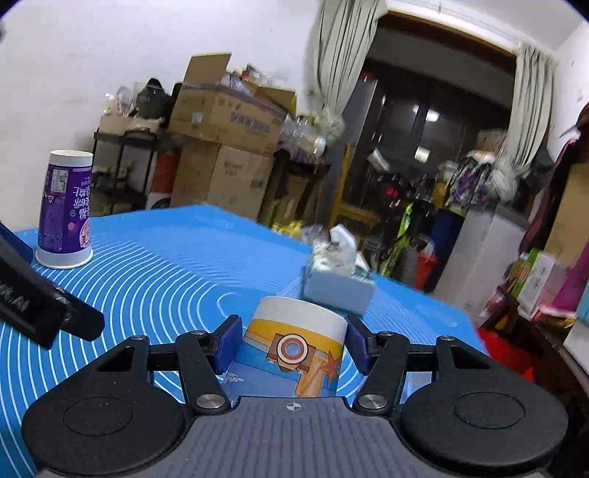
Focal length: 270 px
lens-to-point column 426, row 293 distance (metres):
1.94
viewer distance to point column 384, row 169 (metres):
1.41
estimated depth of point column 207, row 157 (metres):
1.01
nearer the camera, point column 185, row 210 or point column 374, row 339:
point column 374, row 339
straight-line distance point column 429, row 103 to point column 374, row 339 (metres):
3.37
